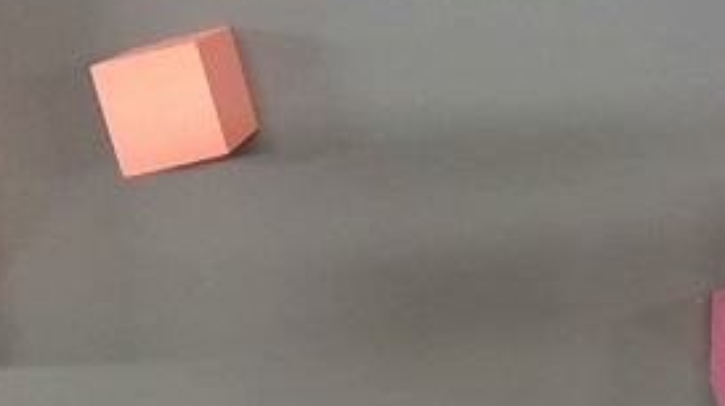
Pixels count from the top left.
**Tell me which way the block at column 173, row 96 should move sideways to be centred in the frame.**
Right.

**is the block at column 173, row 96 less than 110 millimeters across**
Yep.

